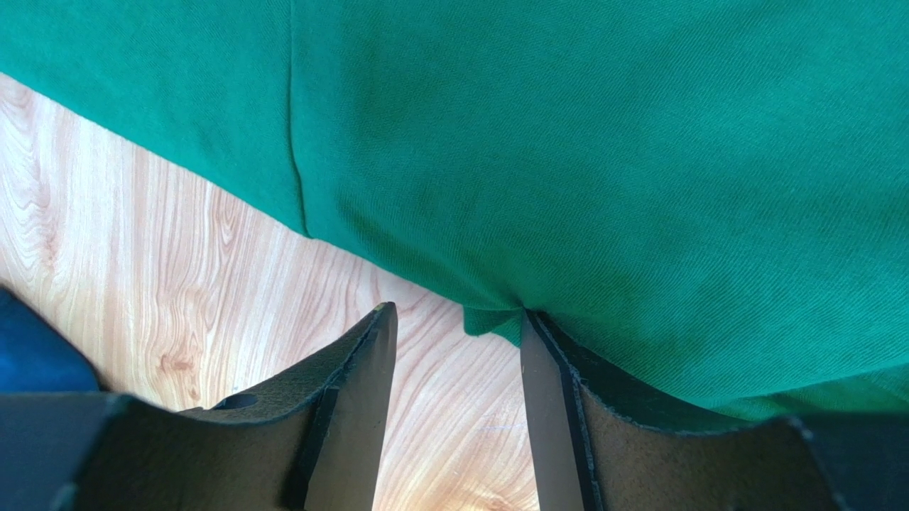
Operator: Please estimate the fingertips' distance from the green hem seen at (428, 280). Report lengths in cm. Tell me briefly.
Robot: Measured at the fingertips, my distance to the green hem seen at (428, 280) is 1.6 cm.
